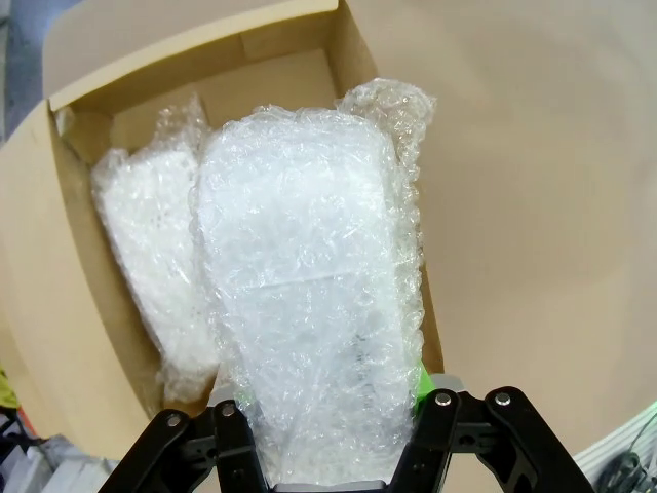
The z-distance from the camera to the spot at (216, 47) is 180mm.
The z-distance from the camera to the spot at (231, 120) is 256mm.
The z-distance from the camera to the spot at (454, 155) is 281mm.
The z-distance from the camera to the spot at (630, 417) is 365mm.
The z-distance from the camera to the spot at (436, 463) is 78mm.
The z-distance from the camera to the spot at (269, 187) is 91mm.
